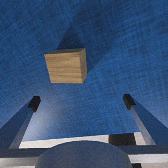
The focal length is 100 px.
**Question:** Judge whether the block at (66, 65) lies more than 7.4cm away from the camera. (Y/N)
**Answer:** Y

**Question:** depth of point (138, 44)
Answer in centimeters. No need to be exact. Just the number.
**Answer:** 14

**Question:** Of point (32, 53) and point (10, 83), which one is farther from the camera?
**Answer:** point (10, 83)

**Question:** Tell me how far it is between point (111, 53) and the block at (66, 65). Answer in centimeters. No need to be exact. Just the number.
**Answer:** 7

